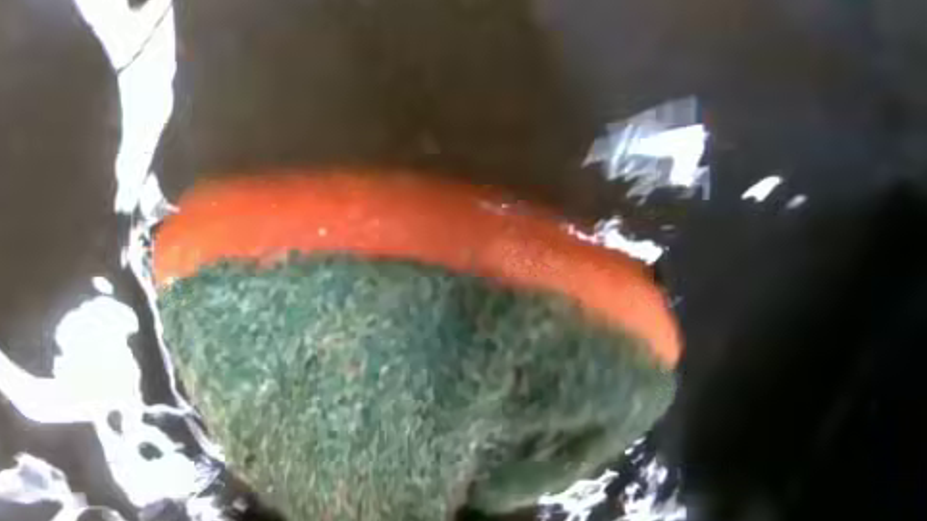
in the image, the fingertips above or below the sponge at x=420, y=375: Below.
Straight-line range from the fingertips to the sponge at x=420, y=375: 33 millimeters.
